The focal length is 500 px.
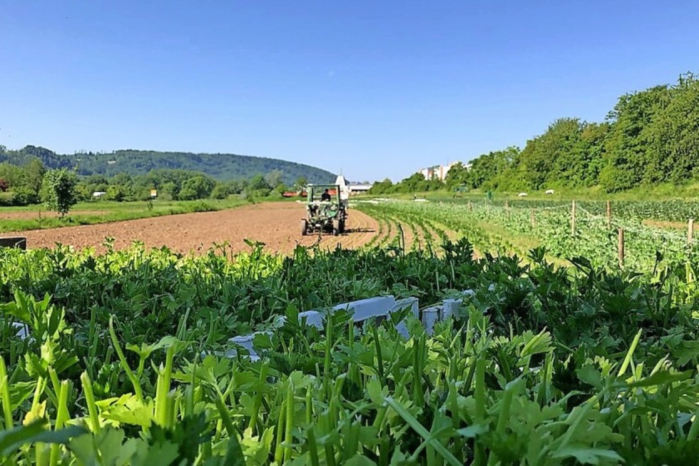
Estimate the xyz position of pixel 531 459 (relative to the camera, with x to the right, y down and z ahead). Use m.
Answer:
(0.20, 0.25, 0.56)

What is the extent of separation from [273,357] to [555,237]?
61.8 ft

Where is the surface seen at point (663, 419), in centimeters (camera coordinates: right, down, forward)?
(49, 29, 77)

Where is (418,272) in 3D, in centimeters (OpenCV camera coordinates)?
(31, 18, 224)

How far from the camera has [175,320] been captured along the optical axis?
5.39 ft

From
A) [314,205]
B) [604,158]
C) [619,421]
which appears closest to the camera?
[619,421]

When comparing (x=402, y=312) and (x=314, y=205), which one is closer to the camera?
(x=402, y=312)

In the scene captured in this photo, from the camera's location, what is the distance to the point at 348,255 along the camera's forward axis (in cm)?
285

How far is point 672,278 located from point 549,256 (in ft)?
49.6

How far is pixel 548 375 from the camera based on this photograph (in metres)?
0.90

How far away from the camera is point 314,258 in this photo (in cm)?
277

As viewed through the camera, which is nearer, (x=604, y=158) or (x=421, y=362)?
(x=421, y=362)

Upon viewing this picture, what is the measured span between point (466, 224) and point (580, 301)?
27649mm

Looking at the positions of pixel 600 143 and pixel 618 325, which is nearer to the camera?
pixel 618 325

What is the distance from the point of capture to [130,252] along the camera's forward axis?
3.61 meters

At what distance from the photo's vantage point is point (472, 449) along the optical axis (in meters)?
0.72

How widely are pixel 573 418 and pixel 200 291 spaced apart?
60.6 inches

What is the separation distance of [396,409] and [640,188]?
222 feet

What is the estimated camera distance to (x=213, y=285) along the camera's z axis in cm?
205

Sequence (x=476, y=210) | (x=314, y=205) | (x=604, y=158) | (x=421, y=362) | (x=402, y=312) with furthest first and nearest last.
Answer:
(x=604, y=158) → (x=476, y=210) → (x=314, y=205) → (x=402, y=312) → (x=421, y=362)

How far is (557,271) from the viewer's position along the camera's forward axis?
197cm

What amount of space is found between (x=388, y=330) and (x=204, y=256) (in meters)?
2.65

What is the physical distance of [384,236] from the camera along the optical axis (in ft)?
82.2
